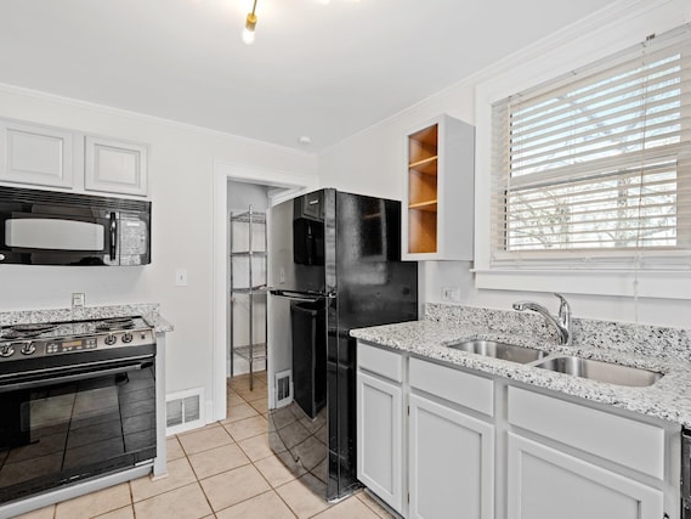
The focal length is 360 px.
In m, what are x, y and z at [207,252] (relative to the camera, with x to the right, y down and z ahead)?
(-1.15, -0.06, 3.05)

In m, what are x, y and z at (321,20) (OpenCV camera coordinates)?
(-0.11, -1.11, 1.69)

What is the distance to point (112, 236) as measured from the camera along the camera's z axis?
2383 millimetres

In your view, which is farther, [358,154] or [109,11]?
[358,154]

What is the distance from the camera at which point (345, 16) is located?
167cm

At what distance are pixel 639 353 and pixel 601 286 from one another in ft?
1.00

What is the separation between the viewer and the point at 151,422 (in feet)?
7.34

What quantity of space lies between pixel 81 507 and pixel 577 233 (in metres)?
2.94

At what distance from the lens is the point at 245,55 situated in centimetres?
197

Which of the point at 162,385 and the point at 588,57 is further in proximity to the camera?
the point at 162,385

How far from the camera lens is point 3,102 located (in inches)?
92.4

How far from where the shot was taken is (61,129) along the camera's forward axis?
2.29 meters

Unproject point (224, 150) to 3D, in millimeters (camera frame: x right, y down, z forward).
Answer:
(-1040, -939, 3149)

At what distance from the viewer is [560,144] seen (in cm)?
182

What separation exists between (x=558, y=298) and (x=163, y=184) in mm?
2800

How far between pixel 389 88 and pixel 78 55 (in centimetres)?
176

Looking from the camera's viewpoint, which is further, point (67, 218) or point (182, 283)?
point (182, 283)

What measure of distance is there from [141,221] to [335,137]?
1.70m

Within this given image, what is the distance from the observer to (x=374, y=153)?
294 centimetres

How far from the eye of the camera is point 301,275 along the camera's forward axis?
221cm

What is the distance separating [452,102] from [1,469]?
10.4 ft

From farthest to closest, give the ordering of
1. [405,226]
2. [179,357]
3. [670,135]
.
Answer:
1. [179,357]
2. [405,226]
3. [670,135]

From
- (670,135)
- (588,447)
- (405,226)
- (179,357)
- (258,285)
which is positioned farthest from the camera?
(258,285)
